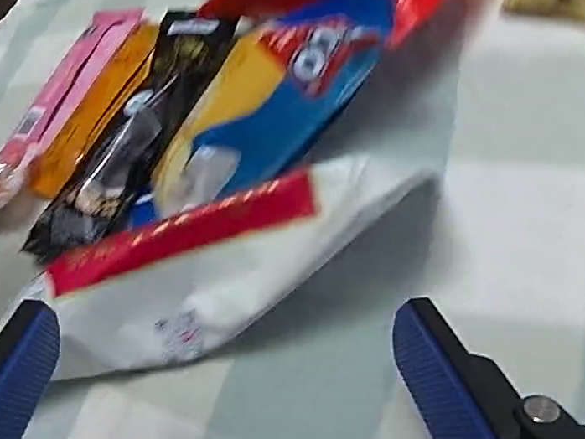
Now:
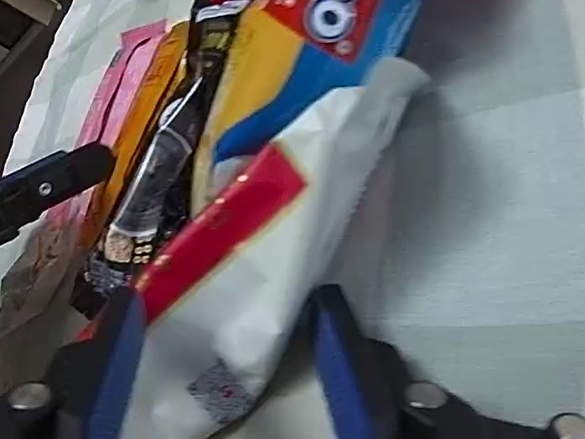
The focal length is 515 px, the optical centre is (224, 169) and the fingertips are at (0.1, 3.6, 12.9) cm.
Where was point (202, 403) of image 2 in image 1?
[161, 339]
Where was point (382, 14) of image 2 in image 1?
[344, 72]
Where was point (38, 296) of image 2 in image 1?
out of view
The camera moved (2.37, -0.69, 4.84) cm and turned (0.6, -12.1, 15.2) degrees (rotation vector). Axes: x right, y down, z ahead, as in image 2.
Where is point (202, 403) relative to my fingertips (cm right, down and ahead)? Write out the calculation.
Same point in image 1: (161, 339)
Lens distortion: too large to triangulate
Depth ~ 12.7 cm
Right of the camera ~ -0.6 cm
Down from the camera ~ 6.2 cm
Offset = (right, down, depth) - fingertips = (-0.6, 6.2, 12.7) - (0.1, 3.6, 12.9) = (-0.7, 2.6, -0.2) cm
Between the fingers? no
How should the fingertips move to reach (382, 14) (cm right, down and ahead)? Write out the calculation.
Same point in image 1: (344, 72)
Lens distortion: too large to triangulate
Depth ~ 11.5 cm
Right of the camera ~ 3.8 cm
Down from the camera ~ -3.7 cm
Offset = (right, down, depth) - fingertips = (3.8, -3.7, 11.5) - (0.1, 3.6, 12.9) = (3.7, -7.3, -1.4) cm
Between the fingers? no
